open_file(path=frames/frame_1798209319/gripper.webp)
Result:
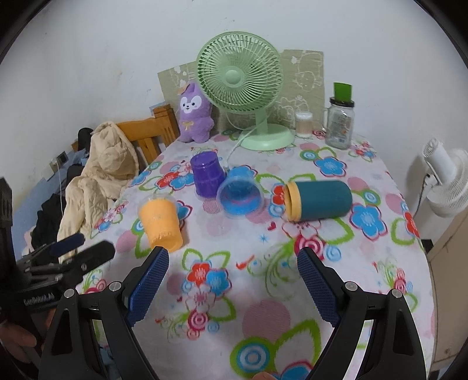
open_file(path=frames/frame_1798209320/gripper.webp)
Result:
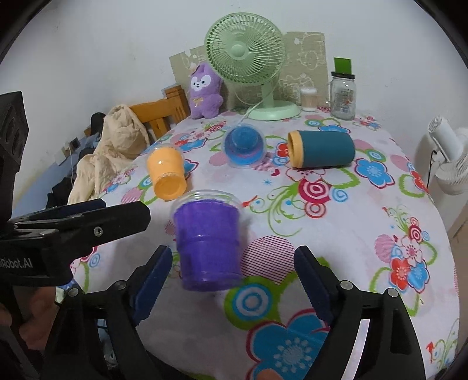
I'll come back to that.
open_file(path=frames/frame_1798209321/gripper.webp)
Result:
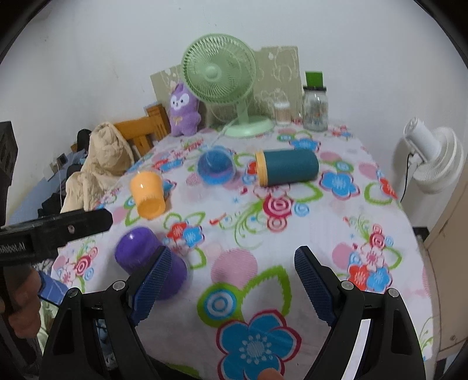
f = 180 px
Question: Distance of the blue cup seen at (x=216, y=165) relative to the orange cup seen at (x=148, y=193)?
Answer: 15.8 centimeters

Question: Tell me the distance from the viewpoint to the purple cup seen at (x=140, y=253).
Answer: 15.7 centimeters

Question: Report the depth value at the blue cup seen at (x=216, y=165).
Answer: 38.3 centimeters

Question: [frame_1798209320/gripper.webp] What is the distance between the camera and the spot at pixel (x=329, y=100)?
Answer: 49.8 centimeters

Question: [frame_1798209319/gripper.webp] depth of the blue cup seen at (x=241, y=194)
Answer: 35.2 centimeters

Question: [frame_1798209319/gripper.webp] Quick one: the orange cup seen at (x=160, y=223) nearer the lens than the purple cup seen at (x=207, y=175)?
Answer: yes

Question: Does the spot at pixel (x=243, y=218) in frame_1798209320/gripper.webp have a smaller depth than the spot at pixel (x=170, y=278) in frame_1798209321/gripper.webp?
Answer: no

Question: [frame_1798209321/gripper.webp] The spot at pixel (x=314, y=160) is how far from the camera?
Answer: 28.5 centimeters

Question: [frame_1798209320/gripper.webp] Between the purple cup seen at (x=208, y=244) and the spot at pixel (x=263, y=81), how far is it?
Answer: 44.3 centimeters

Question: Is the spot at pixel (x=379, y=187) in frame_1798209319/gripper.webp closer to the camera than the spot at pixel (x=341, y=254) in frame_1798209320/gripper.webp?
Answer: no

